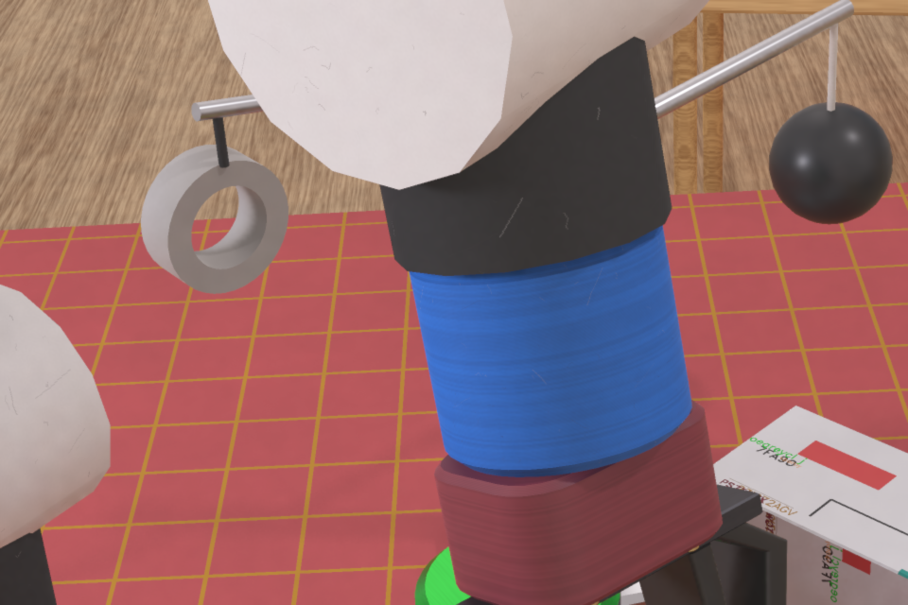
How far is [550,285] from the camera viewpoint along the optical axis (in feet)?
1.369

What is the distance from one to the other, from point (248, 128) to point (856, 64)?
98.2cm

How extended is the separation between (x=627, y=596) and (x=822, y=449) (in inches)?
4.18

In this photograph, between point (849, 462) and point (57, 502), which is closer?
point (57, 502)

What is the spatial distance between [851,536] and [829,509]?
19 millimetres

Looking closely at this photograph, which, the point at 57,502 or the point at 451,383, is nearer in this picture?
the point at 451,383

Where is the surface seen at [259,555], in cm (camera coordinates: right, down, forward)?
(-9.0, 11.8, 89.0)

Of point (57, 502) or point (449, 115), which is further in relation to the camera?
point (57, 502)

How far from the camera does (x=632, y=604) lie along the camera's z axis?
0.825 metres

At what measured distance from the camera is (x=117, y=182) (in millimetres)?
2893

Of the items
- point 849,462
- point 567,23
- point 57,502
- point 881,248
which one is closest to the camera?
point 567,23

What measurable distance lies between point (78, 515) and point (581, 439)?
0.547m

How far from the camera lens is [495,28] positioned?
1.231 ft

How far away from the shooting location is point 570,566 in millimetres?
433

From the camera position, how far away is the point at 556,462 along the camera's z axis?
0.428m

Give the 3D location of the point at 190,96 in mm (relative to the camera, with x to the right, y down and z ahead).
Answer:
(-434, -339, 3154)

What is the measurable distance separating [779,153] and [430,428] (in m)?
0.228

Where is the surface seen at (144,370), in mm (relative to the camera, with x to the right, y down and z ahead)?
(-168, 37, 1039)

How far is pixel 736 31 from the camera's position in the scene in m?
3.241

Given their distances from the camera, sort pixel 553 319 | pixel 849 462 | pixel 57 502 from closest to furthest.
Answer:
pixel 553 319 < pixel 57 502 < pixel 849 462

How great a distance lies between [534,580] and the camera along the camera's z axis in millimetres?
434

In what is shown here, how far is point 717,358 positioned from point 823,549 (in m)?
0.270

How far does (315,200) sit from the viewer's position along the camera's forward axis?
2.798 meters
